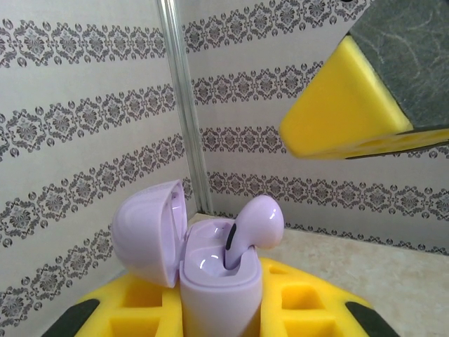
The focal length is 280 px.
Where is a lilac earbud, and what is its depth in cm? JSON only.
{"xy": [257, 227], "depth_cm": 7.4}
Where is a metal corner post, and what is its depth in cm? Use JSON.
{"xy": [177, 55], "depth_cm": 71.5}
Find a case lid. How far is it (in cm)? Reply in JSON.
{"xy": [149, 229], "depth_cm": 6.0}
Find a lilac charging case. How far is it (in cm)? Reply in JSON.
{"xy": [155, 246], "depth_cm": 5.9}
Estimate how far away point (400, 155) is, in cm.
55.0
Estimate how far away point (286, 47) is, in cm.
58.9
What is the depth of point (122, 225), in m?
0.06
